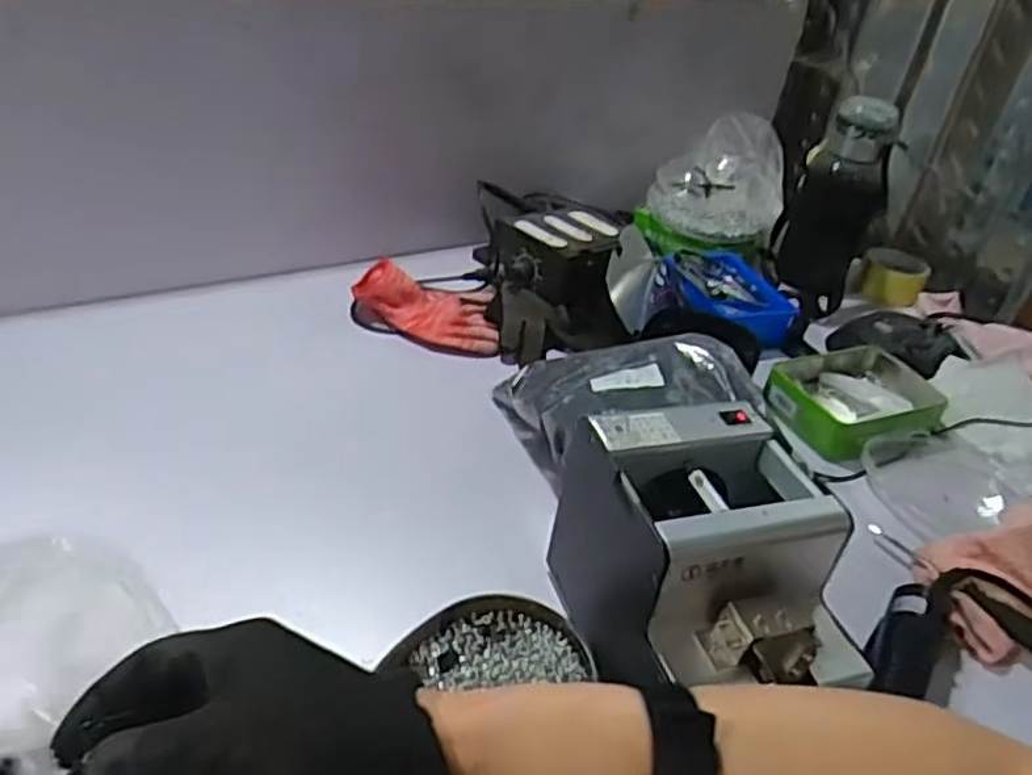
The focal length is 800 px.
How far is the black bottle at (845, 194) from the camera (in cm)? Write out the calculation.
Endpoints: (893, 103), (806, 319)
Actual size ≈ 27.6 cm
Size in pixels = √((893 − 806)² + (319 − 103)²) = 233 px
Distance from the camera = focal length × actual size / size in pixels = 800 × 27.6 / 233 = 94.8 cm
